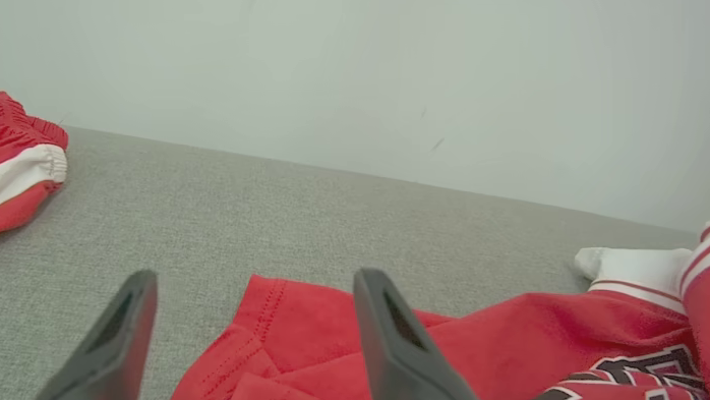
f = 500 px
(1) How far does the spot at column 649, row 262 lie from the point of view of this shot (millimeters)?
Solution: 350
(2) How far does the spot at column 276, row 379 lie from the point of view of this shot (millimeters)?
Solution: 183
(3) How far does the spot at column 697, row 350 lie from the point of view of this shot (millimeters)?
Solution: 282
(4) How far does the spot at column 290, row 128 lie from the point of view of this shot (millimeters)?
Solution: 608
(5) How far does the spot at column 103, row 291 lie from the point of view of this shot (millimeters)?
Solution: 219
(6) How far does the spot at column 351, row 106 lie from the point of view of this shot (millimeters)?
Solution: 614
